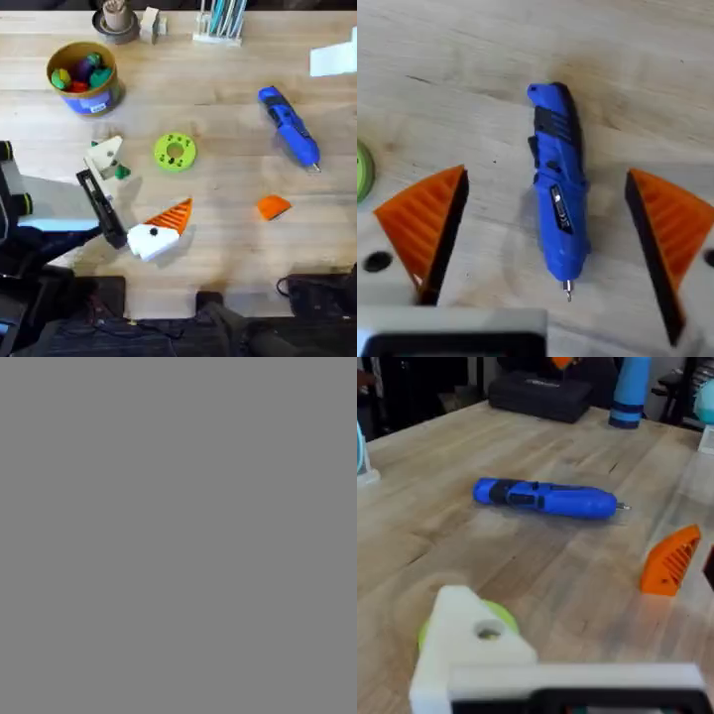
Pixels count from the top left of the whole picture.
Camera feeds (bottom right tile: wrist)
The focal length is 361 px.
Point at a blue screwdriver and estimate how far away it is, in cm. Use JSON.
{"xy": [545, 498], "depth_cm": 50.0}
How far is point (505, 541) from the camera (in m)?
0.466
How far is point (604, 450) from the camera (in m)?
0.740
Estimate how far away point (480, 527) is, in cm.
48.6
